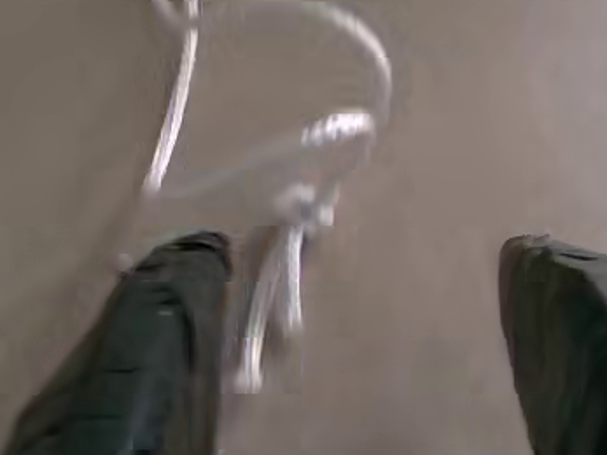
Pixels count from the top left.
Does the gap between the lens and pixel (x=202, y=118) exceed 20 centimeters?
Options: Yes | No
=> No
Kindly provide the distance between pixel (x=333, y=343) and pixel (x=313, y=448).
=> 1.8 centimeters
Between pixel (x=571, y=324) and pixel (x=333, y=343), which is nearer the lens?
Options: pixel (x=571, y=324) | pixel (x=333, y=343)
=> pixel (x=571, y=324)
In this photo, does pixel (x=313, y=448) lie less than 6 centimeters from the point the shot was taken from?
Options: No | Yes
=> No
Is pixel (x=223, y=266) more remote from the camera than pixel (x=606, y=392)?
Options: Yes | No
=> Yes
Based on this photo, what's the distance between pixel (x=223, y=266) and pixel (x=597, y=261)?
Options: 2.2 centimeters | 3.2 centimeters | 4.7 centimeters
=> 4.7 centimeters
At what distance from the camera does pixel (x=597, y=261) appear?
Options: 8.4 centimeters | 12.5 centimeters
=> 8.4 centimeters
